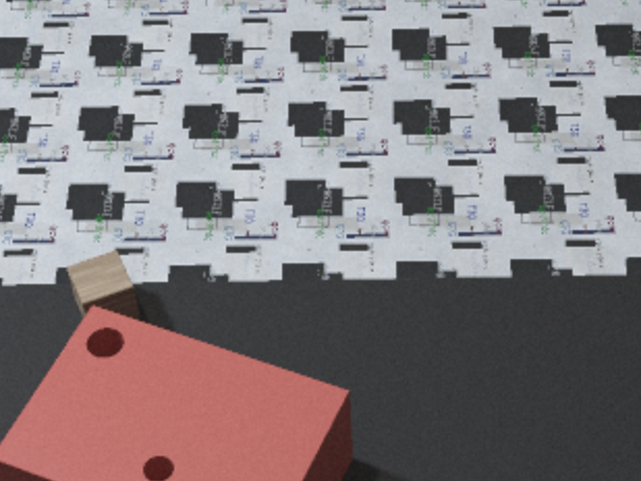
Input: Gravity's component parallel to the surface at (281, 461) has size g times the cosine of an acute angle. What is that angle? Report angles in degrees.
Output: 90°
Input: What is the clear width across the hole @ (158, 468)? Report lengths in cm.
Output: 1.9 centimeters
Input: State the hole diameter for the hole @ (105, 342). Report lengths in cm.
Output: 2.5 centimeters
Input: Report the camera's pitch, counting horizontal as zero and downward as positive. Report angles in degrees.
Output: 49°
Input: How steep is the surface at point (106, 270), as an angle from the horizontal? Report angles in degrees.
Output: 0°
